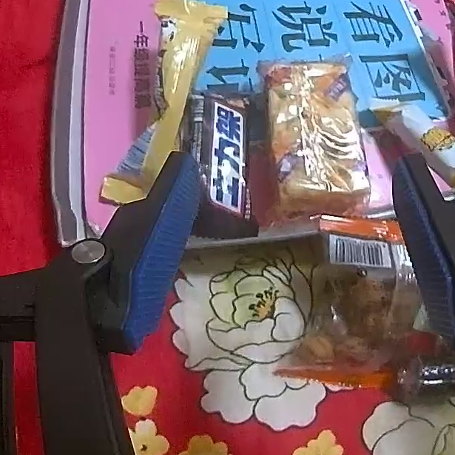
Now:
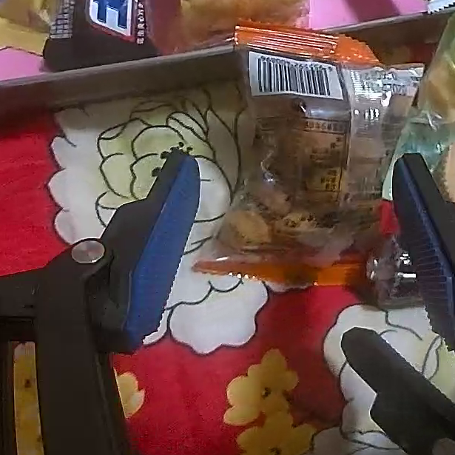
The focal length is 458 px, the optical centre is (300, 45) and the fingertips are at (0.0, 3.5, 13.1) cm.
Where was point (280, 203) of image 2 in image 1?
[343, 333]
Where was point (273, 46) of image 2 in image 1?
[345, 229]
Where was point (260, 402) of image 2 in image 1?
out of view
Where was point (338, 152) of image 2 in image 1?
[385, 302]
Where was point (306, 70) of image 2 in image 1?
[367, 247]
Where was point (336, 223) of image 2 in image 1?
[380, 346]
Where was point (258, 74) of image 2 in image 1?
[335, 250]
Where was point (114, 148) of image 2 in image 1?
[221, 288]
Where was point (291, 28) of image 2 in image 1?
[358, 215]
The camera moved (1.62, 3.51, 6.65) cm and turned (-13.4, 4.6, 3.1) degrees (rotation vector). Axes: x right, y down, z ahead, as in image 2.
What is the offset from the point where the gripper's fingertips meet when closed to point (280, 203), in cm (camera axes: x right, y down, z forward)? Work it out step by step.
Same point in image 1: (343, 333)
Lens distortion: too large to triangulate
Depth by eye ~ 13.4 cm
Right of the camera ~ -0.6 cm
Down from the camera ~ 4.8 cm
From the fingertips = (right, down, depth) - fingertips = (-0.6, 4.8, 13.4) - (0.0, 3.5, 13.1) = (-0.6, 1.3, 0.3) cm
If I closed now, would that point be between the fingertips? maybe
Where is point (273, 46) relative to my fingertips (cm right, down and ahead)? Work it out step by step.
Same point in image 1: (345, 229)
Lens distortion: too large to triangulate
Depth by eye ~ 14.4 cm
Right of the camera = (x - centre x) * depth / focal length = (273 - 300) * 14.4 / 458 = -0.8 cm
Down from the camera = (y - centre y) * depth / focal length = (46 - 45) * 14.4 / 458 = 0.0 cm
From the fingertips = (right, down, depth) - fingertips = (-0.8, 0.0, 14.4) - (0.0, 3.5, 13.1) = (-0.8, -3.5, 1.3) cm
If I closed now, would that point be between the fingertips? no
